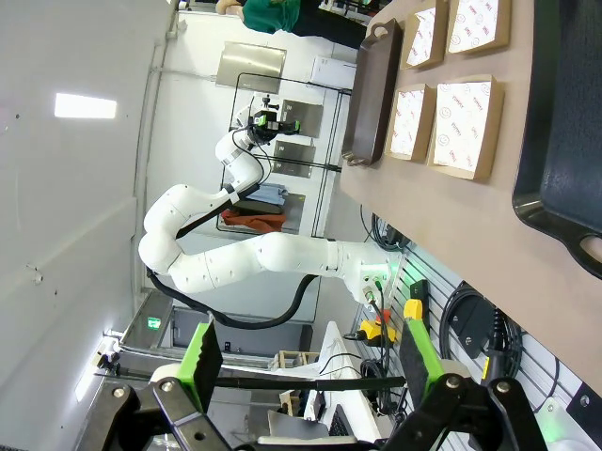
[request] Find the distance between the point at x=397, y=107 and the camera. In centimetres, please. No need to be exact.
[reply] From the lens, the point at x=397, y=107 is about 70 cm away.
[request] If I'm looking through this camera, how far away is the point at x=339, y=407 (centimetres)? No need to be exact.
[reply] The range from the camera to the point at x=339, y=407 is 102 cm.
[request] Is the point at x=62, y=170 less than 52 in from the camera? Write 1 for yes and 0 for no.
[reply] 0
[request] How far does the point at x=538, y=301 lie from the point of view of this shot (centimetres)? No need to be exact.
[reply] Along the camera's viewing axis, the point at x=538, y=301 is 29 cm out.
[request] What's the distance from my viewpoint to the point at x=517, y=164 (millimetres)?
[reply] The point at x=517, y=164 sits 343 mm from the camera.
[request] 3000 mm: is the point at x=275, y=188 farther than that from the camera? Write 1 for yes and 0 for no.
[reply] 1
